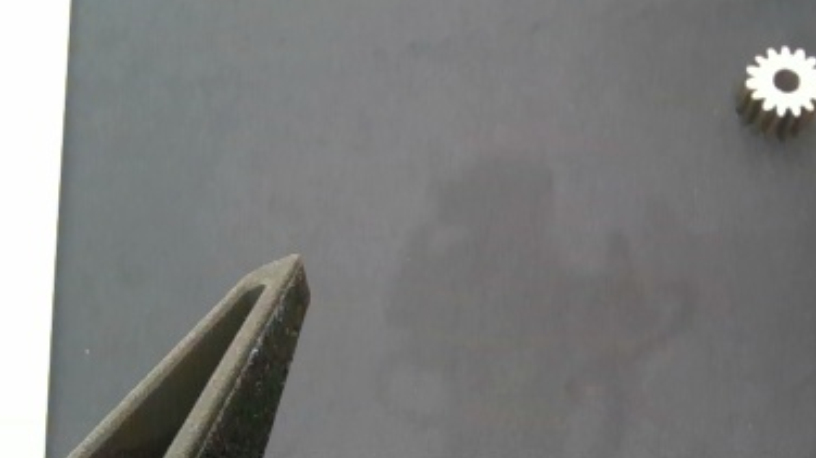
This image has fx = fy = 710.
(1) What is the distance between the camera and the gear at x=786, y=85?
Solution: 15.1 in
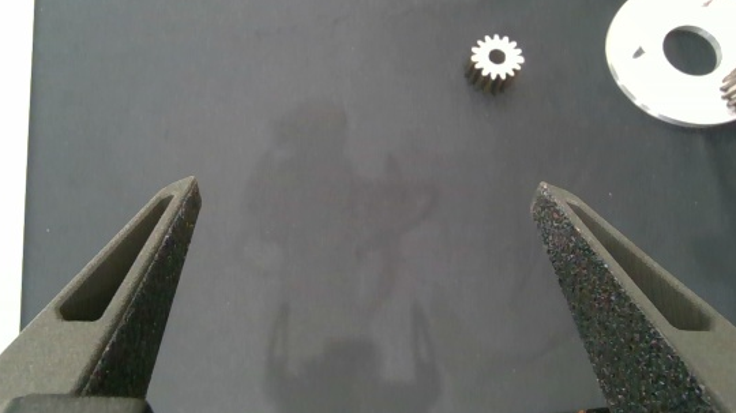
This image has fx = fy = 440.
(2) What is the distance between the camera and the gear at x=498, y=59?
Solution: 14.7 in
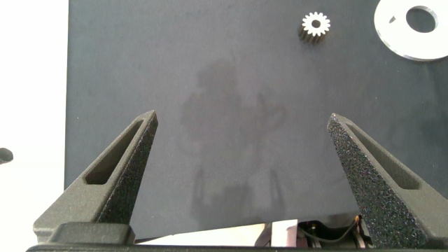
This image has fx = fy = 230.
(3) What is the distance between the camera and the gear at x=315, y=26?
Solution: 14.2 in
